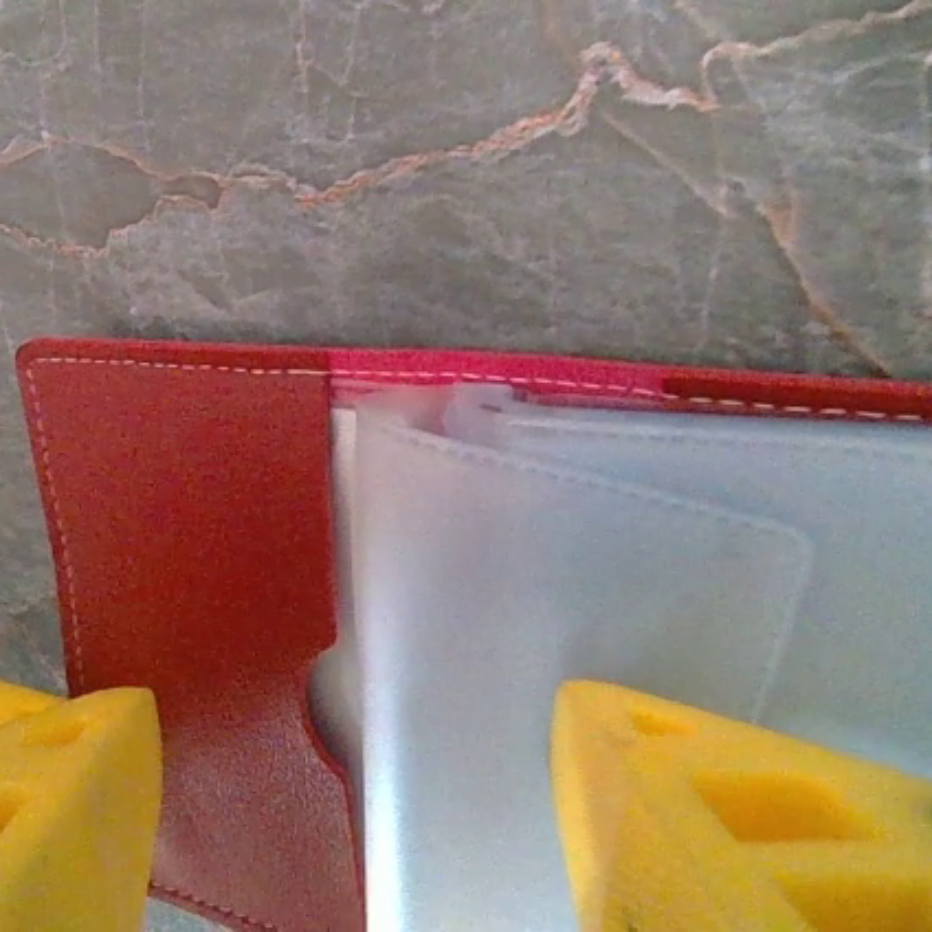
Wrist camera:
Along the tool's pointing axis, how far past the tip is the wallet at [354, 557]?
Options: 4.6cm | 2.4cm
2.4cm
